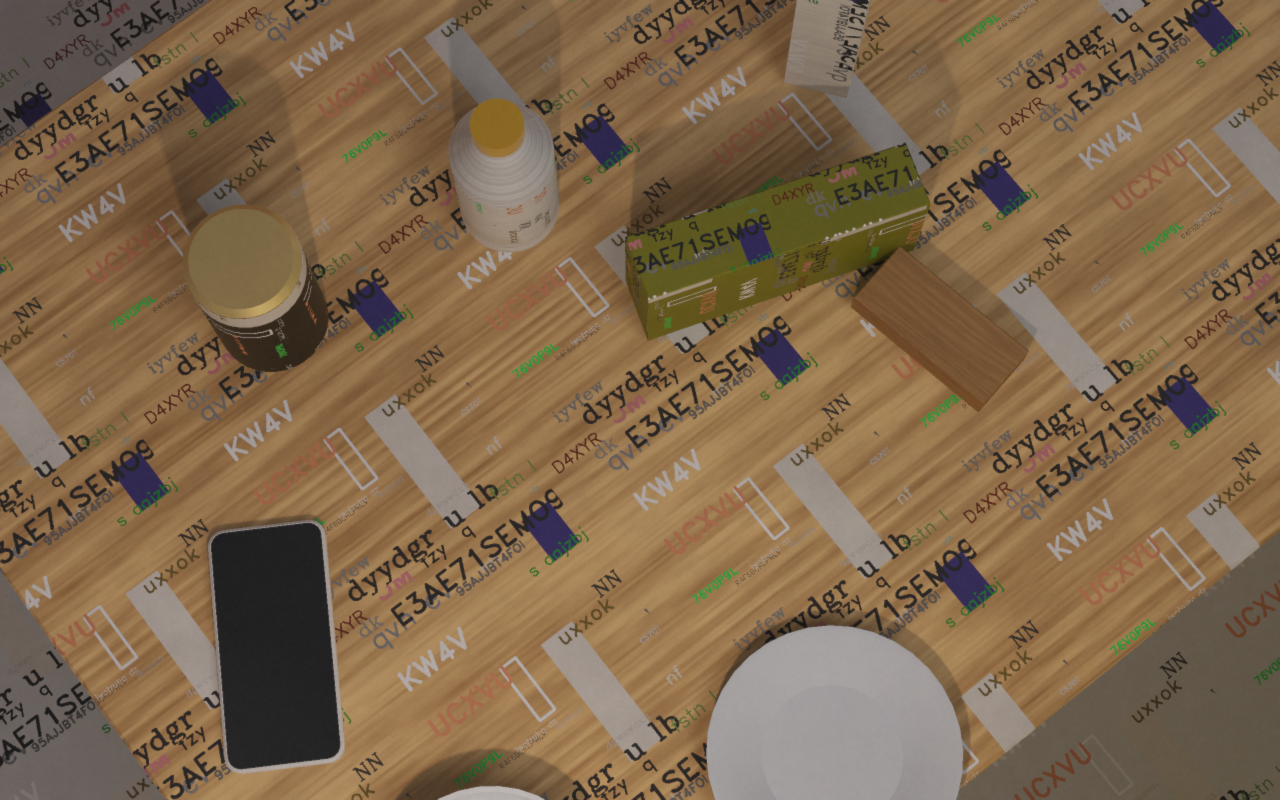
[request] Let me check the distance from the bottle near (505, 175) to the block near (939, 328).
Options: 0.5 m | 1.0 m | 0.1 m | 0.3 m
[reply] 0.3 m
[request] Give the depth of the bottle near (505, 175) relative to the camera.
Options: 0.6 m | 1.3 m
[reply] 1.3 m
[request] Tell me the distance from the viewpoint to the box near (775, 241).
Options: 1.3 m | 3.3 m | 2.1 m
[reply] 1.3 m
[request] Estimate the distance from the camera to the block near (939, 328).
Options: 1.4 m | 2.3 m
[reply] 1.4 m
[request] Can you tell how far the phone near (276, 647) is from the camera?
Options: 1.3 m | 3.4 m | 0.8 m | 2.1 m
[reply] 1.3 m
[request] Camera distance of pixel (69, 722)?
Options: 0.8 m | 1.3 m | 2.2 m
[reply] 2.2 m
